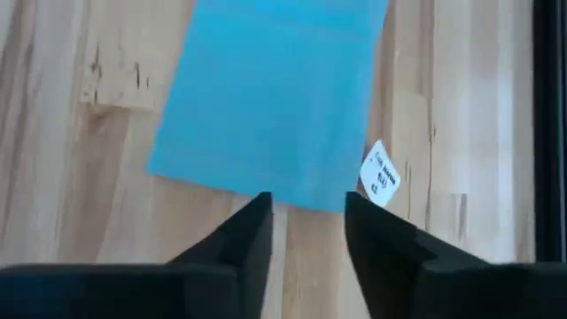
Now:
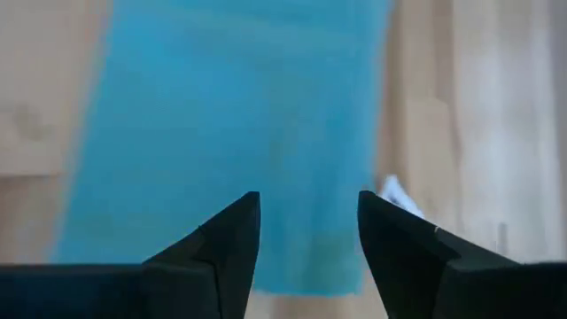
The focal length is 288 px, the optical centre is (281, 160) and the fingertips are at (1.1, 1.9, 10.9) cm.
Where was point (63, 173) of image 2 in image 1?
[156, 111]
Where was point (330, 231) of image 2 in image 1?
[334, 169]
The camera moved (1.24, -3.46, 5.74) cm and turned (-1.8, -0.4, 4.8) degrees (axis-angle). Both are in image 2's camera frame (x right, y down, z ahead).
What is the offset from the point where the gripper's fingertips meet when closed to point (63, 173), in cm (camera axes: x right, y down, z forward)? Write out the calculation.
Same point in image 1: (156, 111)
Lens distortion: small
Corrected for the turn = (156, 111) rotated by (1.8, 0.4, -4.8) degrees = (154, 112)
Parallax in x = 154 − 63 = 91 px
Pixels from centre = 154 − 281 = -127 px
Depth = (focal length × move right − pixels from centre × move ahead) / parallax = (288 × 1.24 − (-127) × 5.74) / 91 = (357.12 − (-728.98)) / 91 = 1086.1 / 91 = 11.9 cm
Right of the camera = (x − centre x) × depth / focal length = (63 − 281) × 11.9 / 288 = -9.0 cm
Down from the camera = (y − centre y) × depth / focal length = (173 − 160) × 11.9 / 288 = 0.5 cm
Offset = (right, down, depth) − fingertips = (-9.0, 0.5, 11.9) − (1.1, 1.9, 10.9) = (-10.1, -1.4, 1.0) cm
Between the fingers? no
